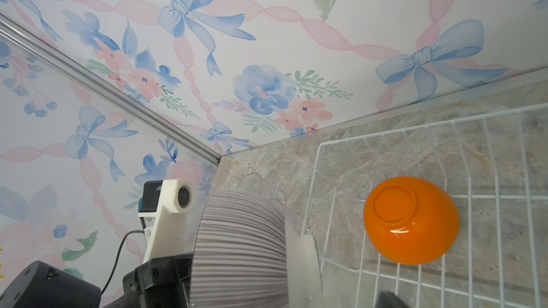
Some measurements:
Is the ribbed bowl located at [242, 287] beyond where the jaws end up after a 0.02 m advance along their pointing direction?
no
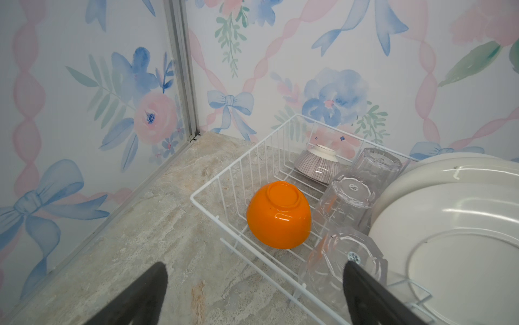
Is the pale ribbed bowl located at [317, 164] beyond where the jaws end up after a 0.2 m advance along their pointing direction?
yes
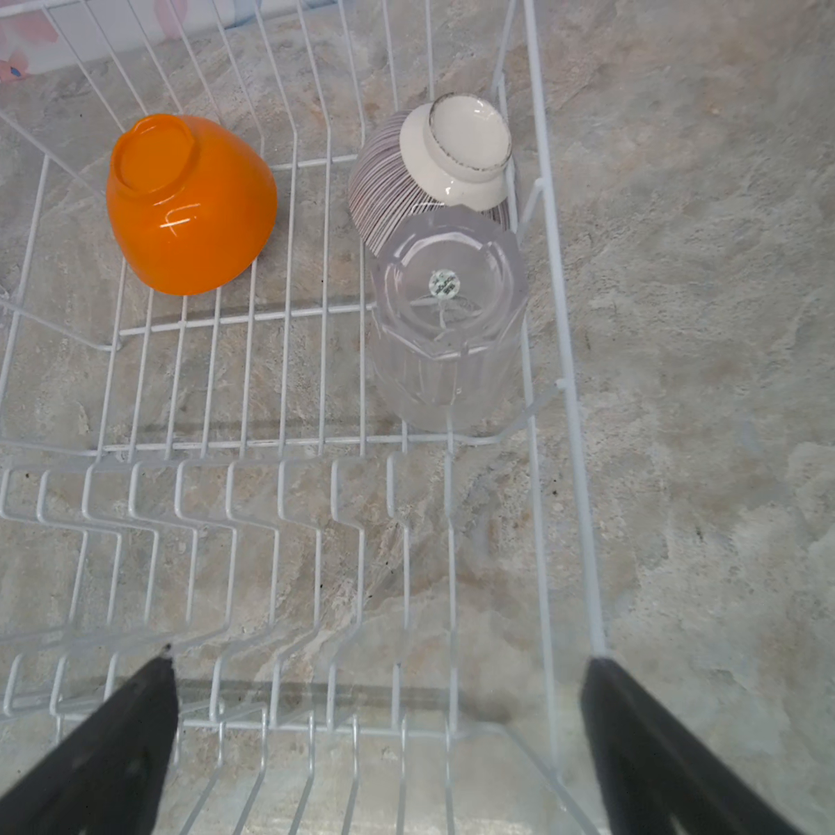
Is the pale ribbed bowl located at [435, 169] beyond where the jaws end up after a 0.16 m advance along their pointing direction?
yes
